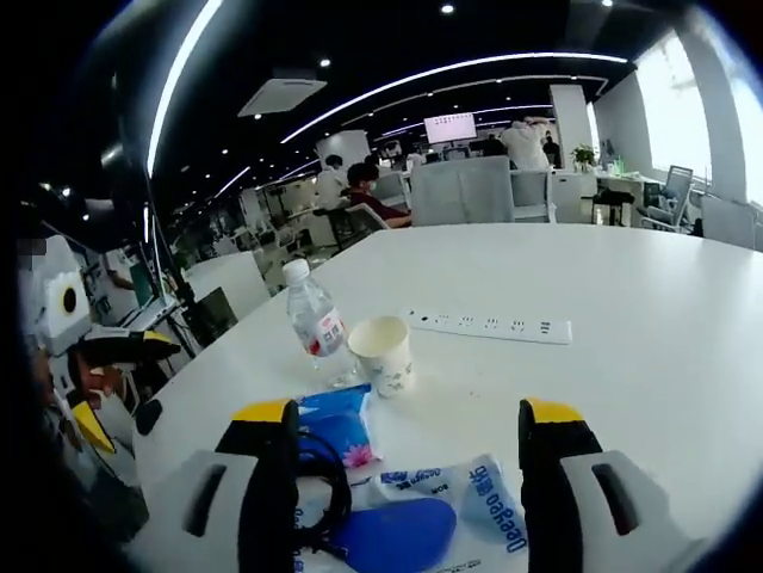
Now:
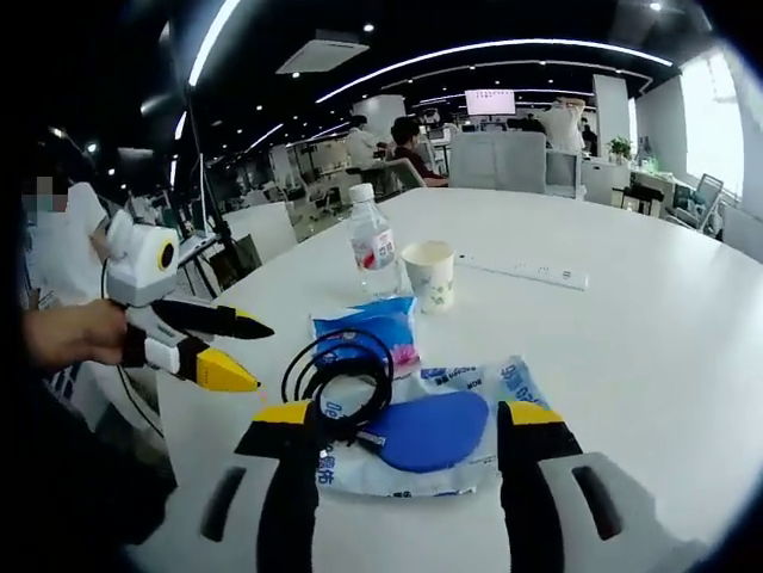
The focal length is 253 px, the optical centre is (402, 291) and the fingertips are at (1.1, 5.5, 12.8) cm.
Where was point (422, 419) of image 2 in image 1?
[384, 530]
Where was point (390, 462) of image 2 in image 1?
[356, 568]
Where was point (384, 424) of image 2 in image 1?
[347, 532]
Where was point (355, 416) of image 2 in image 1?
[317, 526]
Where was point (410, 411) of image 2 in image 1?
[372, 520]
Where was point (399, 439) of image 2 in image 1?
[363, 550]
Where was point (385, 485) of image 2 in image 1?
out of view
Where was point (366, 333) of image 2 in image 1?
[318, 439]
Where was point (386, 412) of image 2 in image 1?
[348, 519]
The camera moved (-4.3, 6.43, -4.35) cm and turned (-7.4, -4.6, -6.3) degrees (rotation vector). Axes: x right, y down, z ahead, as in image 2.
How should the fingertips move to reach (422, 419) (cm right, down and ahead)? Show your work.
Match in image 1: (384, 530)
Lens distortion: too large to triangulate
Depth: about 21.5 cm
Right of the camera: about 1.9 cm
Down from the camera: about 12.0 cm
Offset = (right, down, depth) - fingertips = (1.9, 12.0, 21.5) - (1.1, 5.5, 12.8) = (0.8, 6.5, 8.7) cm
Between the fingers? no
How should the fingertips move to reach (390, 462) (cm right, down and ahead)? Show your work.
Match in image 1: (356, 568)
Lens distortion: too large to triangulate
Depth: about 18.4 cm
Right of the camera: about -1.0 cm
Down from the camera: about 14.9 cm
Offset = (right, down, depth) - fingertips = (-1.0, 14.9, 18.4) - (1.1, 5.5, 12.8) = (-2.1, 9.4, 5.6) cm
Between the fingers? no
